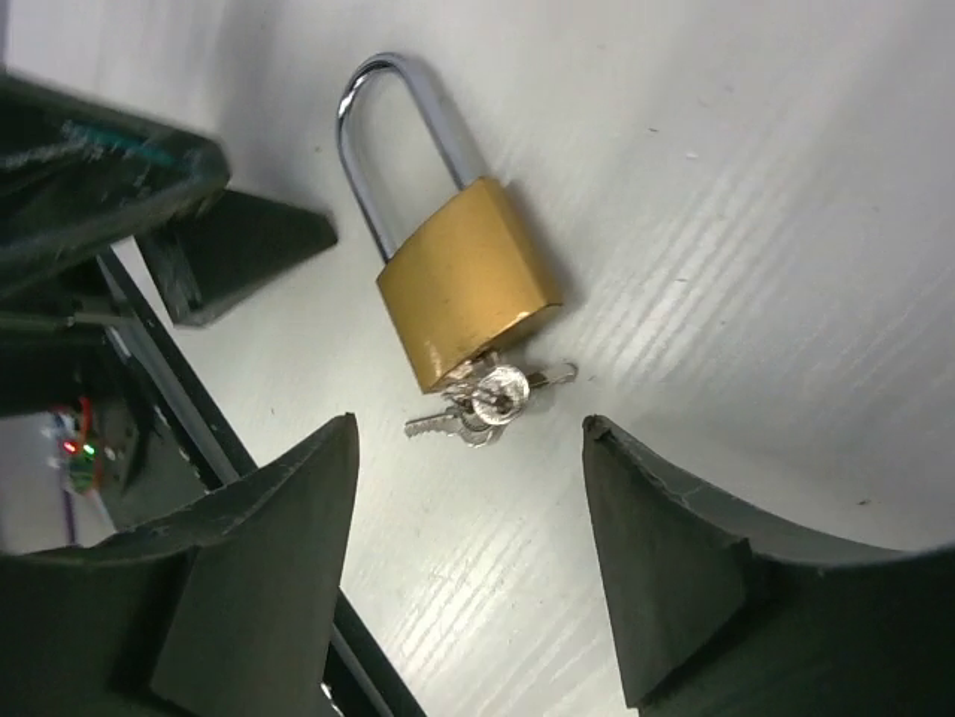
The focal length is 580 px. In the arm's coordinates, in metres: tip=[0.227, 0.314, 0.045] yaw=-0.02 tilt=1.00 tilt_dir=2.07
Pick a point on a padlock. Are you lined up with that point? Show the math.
Padlock: pixel (466, 287)
Going straight down, the gripper lands at: (543, 409)
Gap right in the picture ≈ -0.016 m
Gap up in the picture ≈ 0.037 m
Picture right, in the arm's axes = (cos(yaw), sin(yaw)) = (cos(-0.02), sin(-0.02)) = (1.000, -0.020)
Picture up, in the arm's axes = (-sin(yaw), cos(yaw)) = (0.020, 1.000)
Move = gap right × picture right + gap up × picture up = -0.016 × (1.000, -0.020) + 0.037 × (0.020, 1.000) = (-0.015, 0.037) m
Target = tip + move = (0.227, 0.314) + (-0.015, 0.037) = (0.212, 0.351) m
Length of the move = √((-0.015)² + 0.037²) = 0.040 m
Lined up (within 0.02 m)? 0.040 ≥ 0.02, so no
